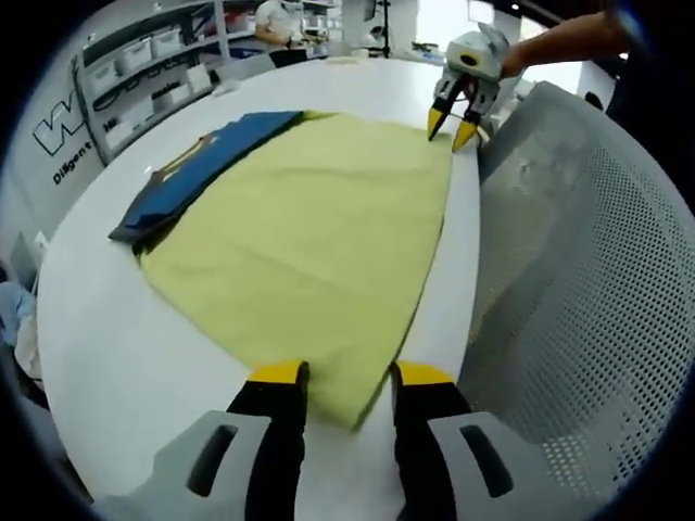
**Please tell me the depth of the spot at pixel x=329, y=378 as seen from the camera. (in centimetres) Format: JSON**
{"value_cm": 11.6}

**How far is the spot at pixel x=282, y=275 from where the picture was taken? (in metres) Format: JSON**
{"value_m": 0.156}

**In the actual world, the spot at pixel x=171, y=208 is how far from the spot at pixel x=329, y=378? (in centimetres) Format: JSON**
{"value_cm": 24.3}

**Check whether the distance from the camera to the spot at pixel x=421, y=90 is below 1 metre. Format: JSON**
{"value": true}

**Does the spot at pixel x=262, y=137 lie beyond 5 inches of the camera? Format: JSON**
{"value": true}

